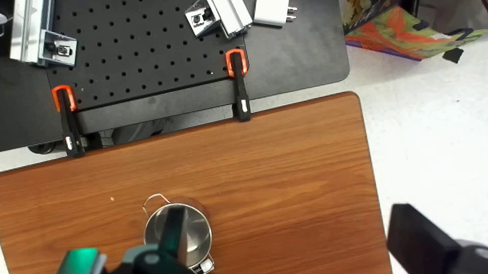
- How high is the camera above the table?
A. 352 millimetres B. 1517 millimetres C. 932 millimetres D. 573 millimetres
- D. 573 millimetres
